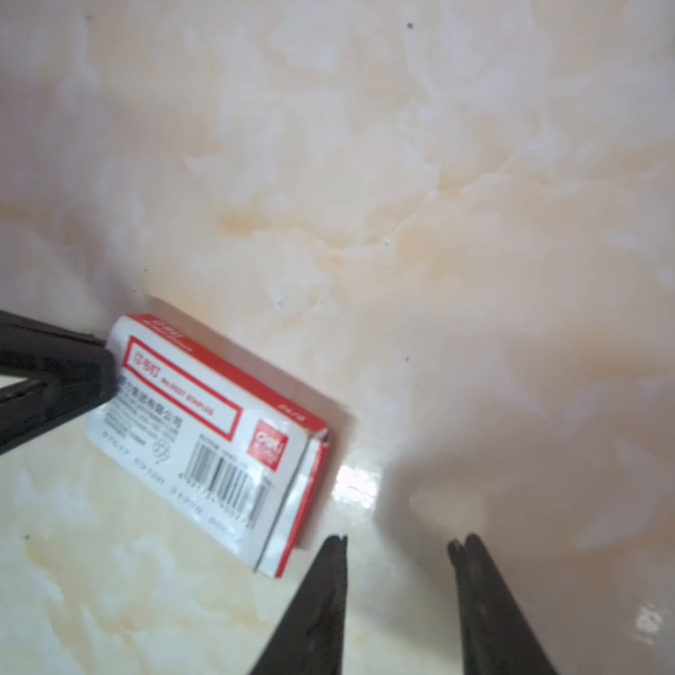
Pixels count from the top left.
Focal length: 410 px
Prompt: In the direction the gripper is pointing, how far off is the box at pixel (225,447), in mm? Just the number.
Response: 23

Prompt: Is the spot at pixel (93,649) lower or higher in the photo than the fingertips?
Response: lower

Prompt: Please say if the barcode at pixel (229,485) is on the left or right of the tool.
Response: left

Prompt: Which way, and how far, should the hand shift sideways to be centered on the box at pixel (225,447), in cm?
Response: 4.5 to the left

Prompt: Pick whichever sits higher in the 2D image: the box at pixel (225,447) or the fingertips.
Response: the box at pixel (225,447)

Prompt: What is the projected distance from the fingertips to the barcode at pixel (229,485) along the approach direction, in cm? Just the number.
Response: 1.9

